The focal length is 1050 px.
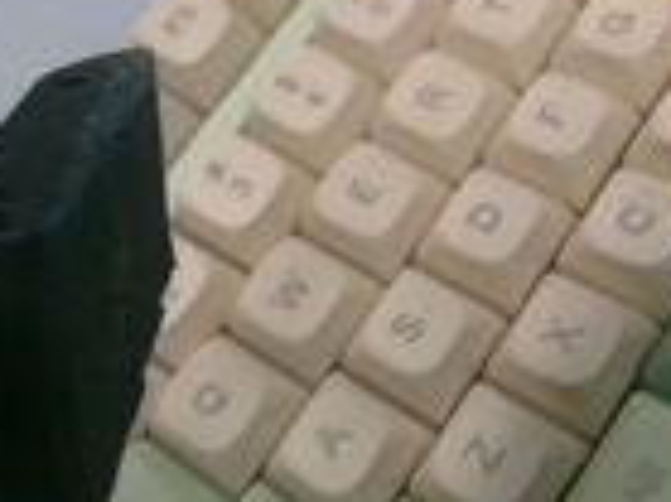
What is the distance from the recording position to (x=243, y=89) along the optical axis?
0.581ft

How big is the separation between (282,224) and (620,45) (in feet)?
0.19

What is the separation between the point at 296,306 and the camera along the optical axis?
153 mm

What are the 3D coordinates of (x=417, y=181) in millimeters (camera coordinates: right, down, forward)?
(12, -11, 156)

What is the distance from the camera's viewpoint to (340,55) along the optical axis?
0.558 feet

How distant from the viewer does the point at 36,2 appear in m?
0.25

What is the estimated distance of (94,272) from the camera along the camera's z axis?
8.8 cm

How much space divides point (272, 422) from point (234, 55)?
64mm

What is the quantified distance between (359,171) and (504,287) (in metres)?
0.03

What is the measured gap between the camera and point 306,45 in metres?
0.17

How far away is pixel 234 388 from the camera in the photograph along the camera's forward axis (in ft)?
0.49

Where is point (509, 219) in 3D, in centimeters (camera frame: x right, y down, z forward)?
(2.5, -0.5, 14.8)

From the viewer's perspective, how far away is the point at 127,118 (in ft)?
0.32

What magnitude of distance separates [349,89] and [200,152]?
0.03m

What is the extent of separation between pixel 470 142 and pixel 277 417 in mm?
50

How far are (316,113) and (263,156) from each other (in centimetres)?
1.1

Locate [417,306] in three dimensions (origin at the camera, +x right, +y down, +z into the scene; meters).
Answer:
(0.012, 0.008, 0.146)

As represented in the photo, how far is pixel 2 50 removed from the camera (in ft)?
0.82
